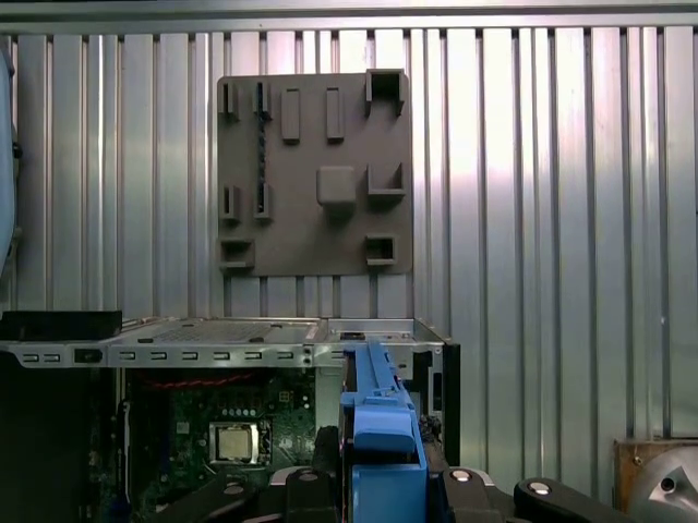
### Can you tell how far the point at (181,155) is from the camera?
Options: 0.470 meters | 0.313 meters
0.470 meters

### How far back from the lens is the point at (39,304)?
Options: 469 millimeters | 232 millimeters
469 millimeters

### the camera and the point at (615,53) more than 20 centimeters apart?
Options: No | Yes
Yes

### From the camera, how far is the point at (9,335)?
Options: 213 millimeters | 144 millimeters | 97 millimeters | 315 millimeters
315 millimeters

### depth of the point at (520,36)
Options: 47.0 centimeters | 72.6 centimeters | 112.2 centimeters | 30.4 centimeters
47.0 centimeters

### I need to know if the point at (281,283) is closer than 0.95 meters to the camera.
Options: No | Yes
Yes

